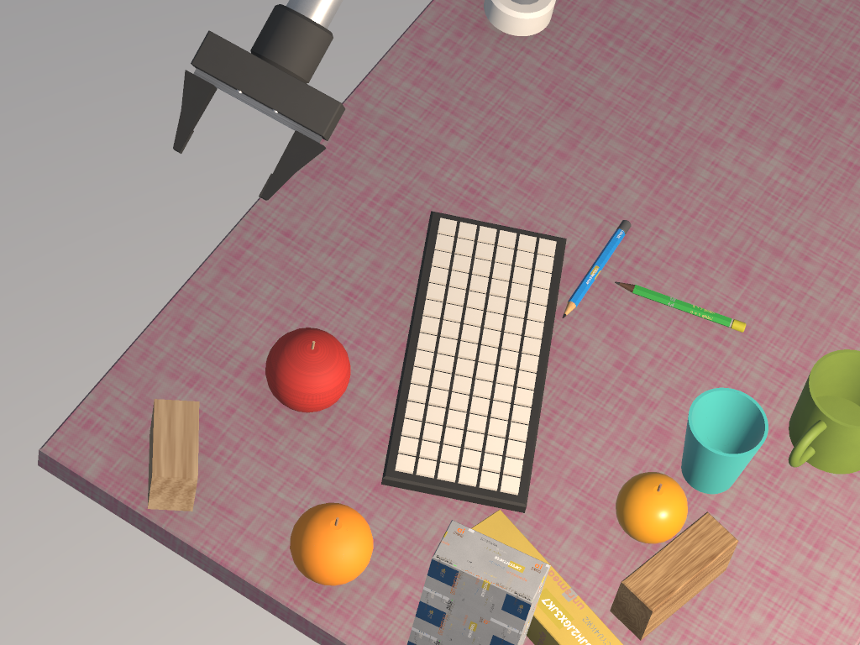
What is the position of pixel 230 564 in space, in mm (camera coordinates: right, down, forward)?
(-173, 210, 2766)

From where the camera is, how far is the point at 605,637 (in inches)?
107.70

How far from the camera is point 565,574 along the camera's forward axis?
2.809 m

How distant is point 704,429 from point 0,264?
1.094 m

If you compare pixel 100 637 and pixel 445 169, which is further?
pixel 100 637

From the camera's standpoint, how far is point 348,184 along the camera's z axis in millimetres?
3015

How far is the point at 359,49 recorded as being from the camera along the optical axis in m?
3.925

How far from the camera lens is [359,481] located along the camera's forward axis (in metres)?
2.832

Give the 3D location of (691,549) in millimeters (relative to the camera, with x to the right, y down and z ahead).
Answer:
(227, 198, 2778)

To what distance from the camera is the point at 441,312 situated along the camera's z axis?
2931 mm

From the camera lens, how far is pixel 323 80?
3889 millimetres

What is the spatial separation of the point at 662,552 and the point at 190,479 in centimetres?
41.3

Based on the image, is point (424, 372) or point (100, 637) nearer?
point (424, 372)

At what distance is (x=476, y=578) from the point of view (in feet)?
8.540

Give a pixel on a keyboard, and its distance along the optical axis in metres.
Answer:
(475,363), 2.904 metres

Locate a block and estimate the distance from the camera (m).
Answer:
[673, 575], 2.760 m

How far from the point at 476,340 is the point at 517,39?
0.376 m

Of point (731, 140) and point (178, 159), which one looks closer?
point (731, 140)

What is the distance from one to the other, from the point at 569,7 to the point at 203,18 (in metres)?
0.850
